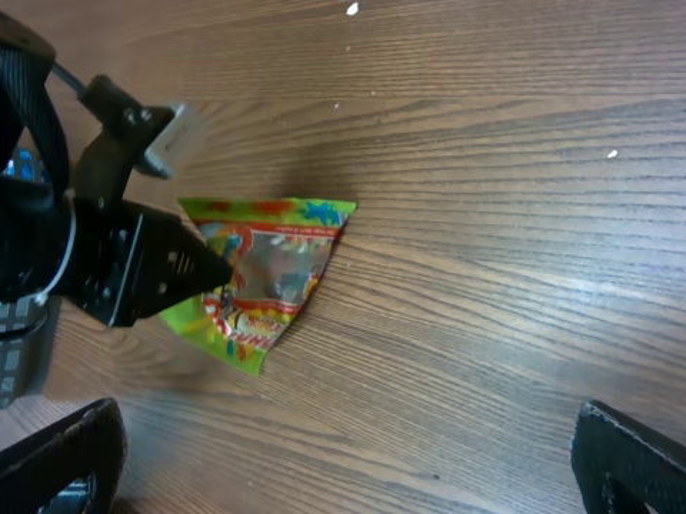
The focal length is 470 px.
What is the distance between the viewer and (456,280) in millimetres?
347

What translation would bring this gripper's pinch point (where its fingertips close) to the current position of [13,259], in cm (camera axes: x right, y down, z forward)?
(-15.8, -3.3, 12.5)

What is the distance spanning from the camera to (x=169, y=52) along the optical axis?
1.853ft

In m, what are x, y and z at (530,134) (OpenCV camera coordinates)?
(0.133, -0.087, 0.326)

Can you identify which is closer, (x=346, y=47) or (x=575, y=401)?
(x=575, y=401)

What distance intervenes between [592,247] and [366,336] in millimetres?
181

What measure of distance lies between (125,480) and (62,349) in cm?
21.3

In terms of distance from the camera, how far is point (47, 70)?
0.19 m

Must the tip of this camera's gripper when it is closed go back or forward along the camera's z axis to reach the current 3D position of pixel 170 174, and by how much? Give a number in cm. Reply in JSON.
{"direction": "forward", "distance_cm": 18.6}

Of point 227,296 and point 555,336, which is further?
point 227,296

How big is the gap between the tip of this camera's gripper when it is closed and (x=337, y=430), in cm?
31.7

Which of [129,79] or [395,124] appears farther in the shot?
[129,79]

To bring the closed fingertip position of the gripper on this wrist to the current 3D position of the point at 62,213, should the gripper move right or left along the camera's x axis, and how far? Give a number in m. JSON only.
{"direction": "left", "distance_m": 0.146}

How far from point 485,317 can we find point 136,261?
233mm

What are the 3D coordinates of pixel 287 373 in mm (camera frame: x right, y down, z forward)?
(-50, 106, 424)

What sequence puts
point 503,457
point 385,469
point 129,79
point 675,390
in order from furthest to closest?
point 129,79
point 385,469
point 503,457
point 675,390

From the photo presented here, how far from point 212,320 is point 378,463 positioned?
0.634 ft

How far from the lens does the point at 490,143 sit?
13.44 inches

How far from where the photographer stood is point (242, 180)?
477 millimetres

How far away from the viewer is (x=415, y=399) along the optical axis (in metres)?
0.36

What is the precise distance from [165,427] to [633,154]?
1.663 feet

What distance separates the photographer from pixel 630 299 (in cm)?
28.5

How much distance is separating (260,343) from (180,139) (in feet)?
0.70

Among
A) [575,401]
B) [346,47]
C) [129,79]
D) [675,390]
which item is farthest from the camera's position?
[129,79]

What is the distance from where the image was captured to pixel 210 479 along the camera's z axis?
0.47 meters

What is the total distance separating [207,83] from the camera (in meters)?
0.52

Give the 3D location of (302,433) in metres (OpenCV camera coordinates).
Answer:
(-0.036, 0.156, 0.411)
